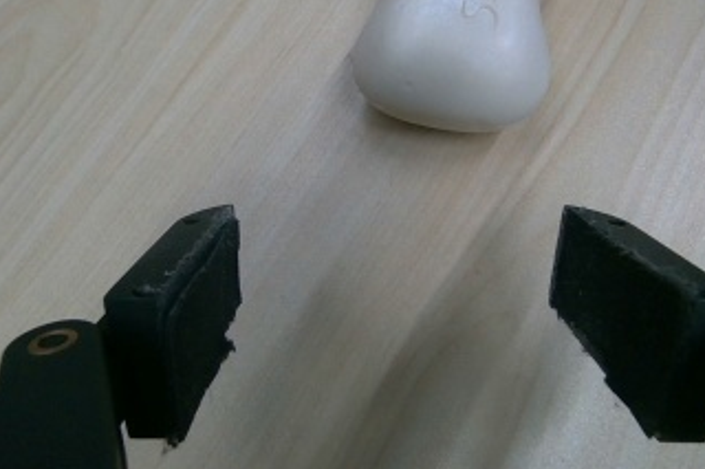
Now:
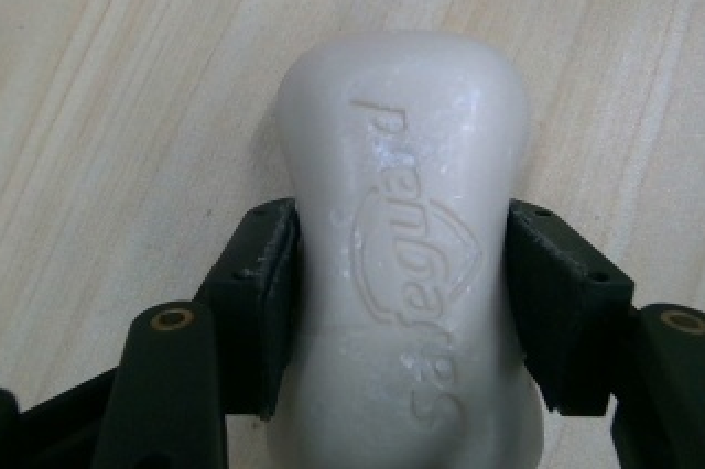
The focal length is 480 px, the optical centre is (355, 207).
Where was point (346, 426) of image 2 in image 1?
[423, 26]
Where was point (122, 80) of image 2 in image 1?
out of view
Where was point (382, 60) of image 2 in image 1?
out of view
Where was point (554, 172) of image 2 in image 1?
out of view
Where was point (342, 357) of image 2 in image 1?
out of view
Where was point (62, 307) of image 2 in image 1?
[219, 17]
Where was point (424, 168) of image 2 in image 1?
out of view
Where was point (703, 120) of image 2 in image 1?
out of view
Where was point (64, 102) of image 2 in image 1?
out of view
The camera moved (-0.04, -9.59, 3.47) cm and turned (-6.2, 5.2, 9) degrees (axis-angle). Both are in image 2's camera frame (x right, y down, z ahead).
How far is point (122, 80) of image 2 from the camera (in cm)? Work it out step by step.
Match in image 1: out of view, so can't triangulate
Depth by eye: about 12.1 cm
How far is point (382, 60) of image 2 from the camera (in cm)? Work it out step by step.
Match in image 1: out of view, so can't triangulate
Depth by eye: about 8.2 cm
